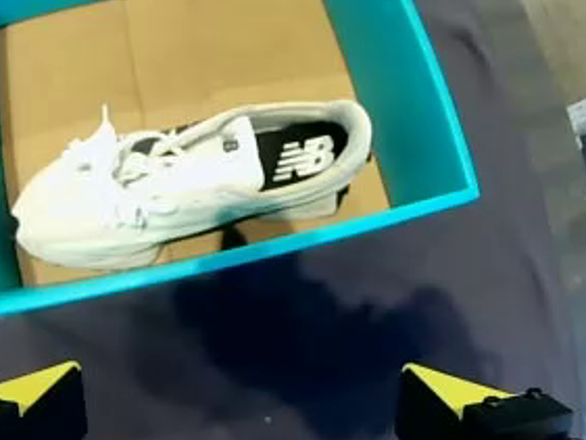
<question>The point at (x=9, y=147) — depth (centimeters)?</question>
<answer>Roughly 34.9 centimeters.</answer>
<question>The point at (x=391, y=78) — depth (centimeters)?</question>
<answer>Roughly 35.9 centimeters.</answer>
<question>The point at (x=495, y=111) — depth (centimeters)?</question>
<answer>Roughly 47.5 centimeters.</answer>
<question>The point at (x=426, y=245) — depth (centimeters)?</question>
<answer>Roughly 43.2 centimeters.</answer>
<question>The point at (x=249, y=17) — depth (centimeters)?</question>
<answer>Roughly 41.6 centimeters.</answer>
